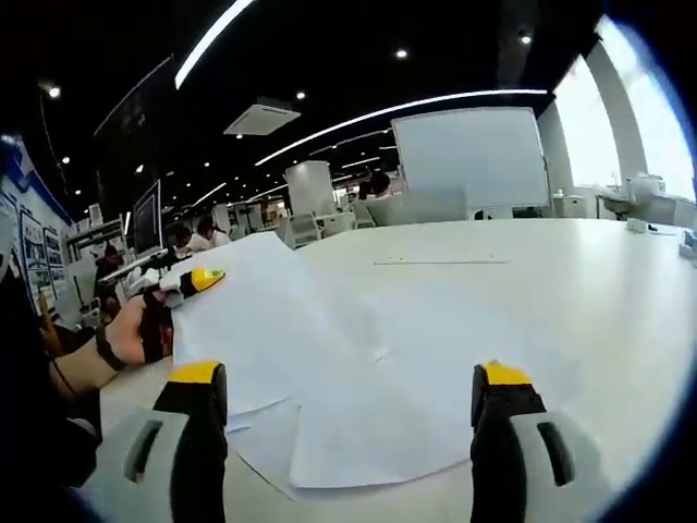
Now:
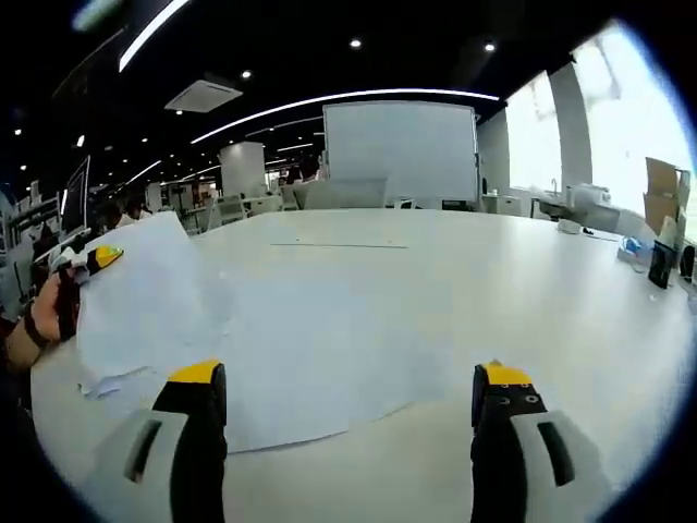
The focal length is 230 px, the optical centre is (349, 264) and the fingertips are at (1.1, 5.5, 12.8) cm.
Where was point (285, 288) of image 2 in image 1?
[414, 308]
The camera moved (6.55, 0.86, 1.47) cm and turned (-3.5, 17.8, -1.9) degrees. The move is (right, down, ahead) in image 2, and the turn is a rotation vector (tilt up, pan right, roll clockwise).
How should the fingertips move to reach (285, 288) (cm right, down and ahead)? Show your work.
In image 1: (414, 308)
Lens distortion: small
Without the rotation = (414, 308) rotated by (3.5, -17.8, 1.9) degrees = (339, 293)
Parallax in x = 339 − 285 = 54 px
Pixels from centre = 339 − 349 = -10 px
Depth = (focal length × move right − pixels from centre × move ahead) / parallax = (230 × 6.55 − (-10) × 1.47) / 54 = (1506.5 − (-14.7)) / 54 = 1521.2 / 54 = 28.2 cm
Right of the camera ≈ -8.0 cm
Down from the camera ≈ 3.0 cm
From the fingertips = (right, down, depth) − fingertips = (-8.0, 3.0, 28.2) − (1.1, 5.5, 12.8) = (-9.1, -2.5, 15.4) cm
Between the fingers? no
